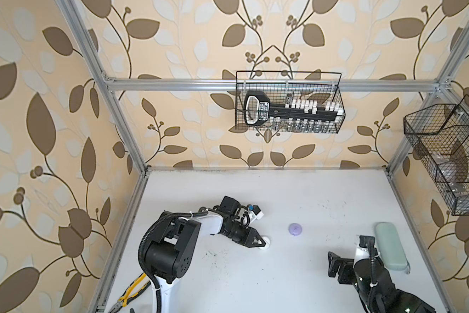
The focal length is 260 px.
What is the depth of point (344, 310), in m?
0.844
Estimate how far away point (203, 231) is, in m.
0.664
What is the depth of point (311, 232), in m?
1.006
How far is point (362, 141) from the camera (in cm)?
113.4
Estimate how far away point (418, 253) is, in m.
0.955
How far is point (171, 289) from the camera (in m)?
0.585
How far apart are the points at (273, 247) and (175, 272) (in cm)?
49.6
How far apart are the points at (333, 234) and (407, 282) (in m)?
0.288
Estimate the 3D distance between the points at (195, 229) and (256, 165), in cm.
73.5
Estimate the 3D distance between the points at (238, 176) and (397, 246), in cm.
70.1
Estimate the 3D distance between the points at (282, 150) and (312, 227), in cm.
37.7
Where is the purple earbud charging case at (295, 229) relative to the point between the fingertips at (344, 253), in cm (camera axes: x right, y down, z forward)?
-11.5, -4.6, 20.9
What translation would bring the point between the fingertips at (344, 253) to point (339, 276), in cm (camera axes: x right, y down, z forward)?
-4.7, 4.2, -9.0
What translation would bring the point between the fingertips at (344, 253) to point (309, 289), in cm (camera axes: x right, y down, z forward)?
-8.6, 14.1, 9.2
